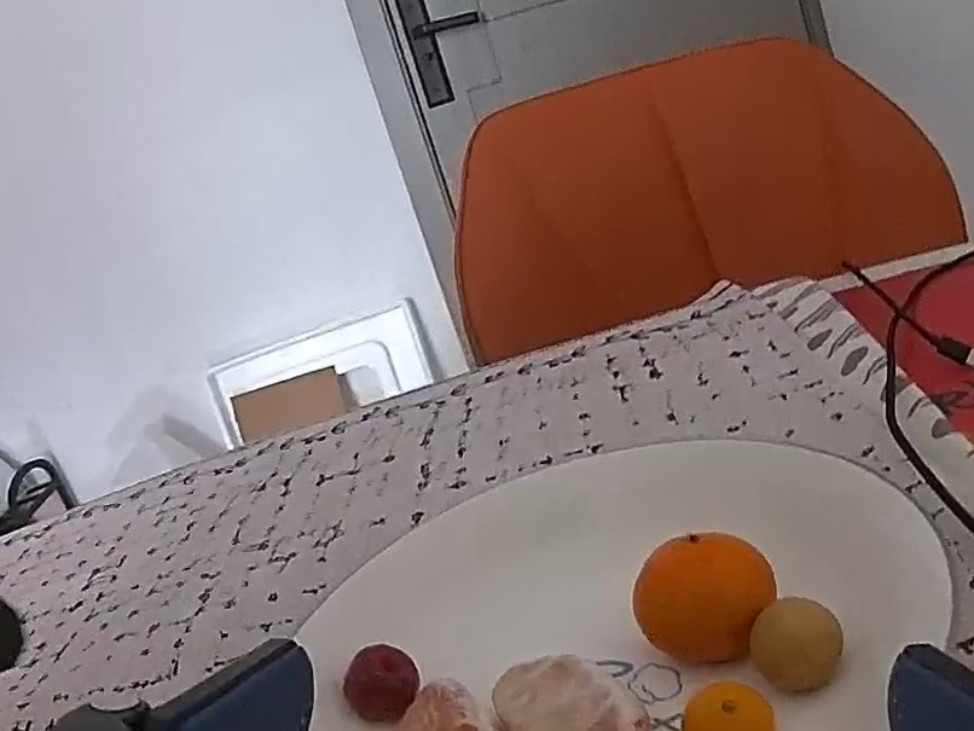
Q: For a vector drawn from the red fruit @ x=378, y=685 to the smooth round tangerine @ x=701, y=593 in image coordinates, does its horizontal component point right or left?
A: Right
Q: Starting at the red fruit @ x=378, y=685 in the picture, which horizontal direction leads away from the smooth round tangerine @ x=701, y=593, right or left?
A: Left
